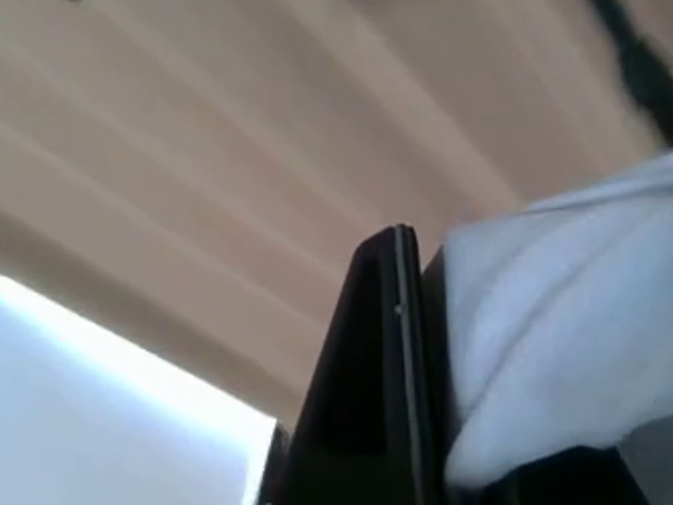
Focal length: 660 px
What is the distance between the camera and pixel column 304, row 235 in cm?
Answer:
102
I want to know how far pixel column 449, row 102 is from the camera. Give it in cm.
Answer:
76
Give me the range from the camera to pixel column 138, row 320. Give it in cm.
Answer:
133
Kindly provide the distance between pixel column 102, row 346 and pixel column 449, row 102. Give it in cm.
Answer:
93
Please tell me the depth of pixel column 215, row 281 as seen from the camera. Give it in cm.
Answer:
117
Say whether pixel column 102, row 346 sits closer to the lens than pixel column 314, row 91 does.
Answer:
No.
